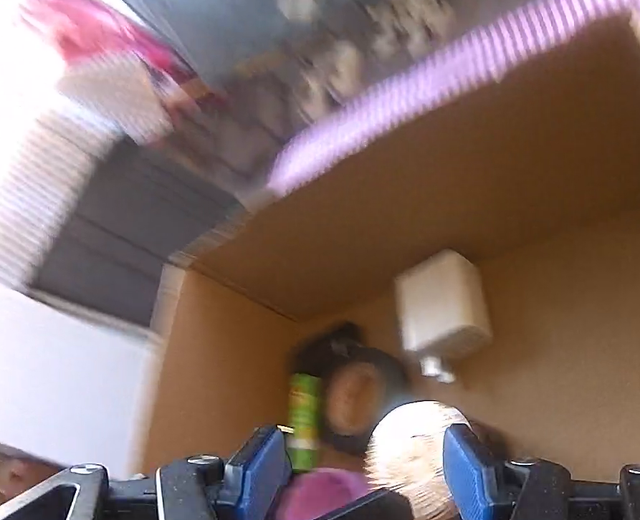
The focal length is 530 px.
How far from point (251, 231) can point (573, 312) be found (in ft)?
0.574

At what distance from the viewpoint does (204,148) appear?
1744 millimetres

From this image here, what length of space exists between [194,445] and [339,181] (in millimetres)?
174

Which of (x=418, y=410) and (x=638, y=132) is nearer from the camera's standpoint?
(x=638, y=132)

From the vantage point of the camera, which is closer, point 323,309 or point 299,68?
point 323,309

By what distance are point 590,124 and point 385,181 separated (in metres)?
0.097

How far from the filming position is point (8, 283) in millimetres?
923

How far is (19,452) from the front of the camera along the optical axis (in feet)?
2.763

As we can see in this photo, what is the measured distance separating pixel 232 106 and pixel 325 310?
156.4 centimetres

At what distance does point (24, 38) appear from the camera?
4.896 feet

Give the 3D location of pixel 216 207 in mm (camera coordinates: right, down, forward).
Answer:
(-266, -138, 1363)

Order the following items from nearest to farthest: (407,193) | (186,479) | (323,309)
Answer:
1. (186,479)
2. (407,193)
3. (323,309)

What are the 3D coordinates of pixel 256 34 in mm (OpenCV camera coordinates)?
(-203, -693, 1537)

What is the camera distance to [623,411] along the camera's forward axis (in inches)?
7.55

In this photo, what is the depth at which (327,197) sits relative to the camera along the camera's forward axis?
263 millimetres

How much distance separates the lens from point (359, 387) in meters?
0.307

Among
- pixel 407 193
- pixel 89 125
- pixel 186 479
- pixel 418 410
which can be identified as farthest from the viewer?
pixel 89 125

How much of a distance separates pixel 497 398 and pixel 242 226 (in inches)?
6.44

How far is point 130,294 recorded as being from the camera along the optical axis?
3.701 ft

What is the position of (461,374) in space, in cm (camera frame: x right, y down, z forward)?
(7.3, 5.9, 26.5)

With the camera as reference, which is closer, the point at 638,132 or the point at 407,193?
the point at 638,132

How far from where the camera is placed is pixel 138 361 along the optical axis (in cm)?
103.2

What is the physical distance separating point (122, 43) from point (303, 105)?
0.678m
